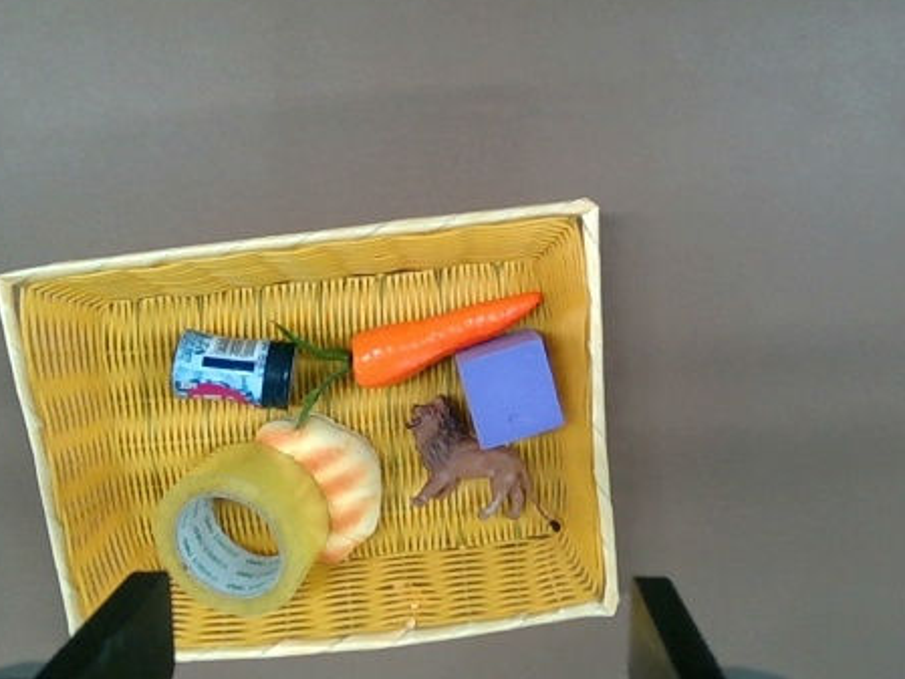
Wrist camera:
Ignoring left and right, is the tape up or down from the yellow basket at pixel (89,327) in the picture?

Down

Which direction, right or left, gets the tape over to the brown lion figurine?

Right

Would the tape turn out narrow enough for fingers spreading to 49 mm? (yes/no)

No

As the image shows it, is the tape left or right of the yellow basket at pixel (89,327)?

Right

With the brown lion figurine as the reference, is the yellow basket at pixel (89,327) down or up on screen?

Up

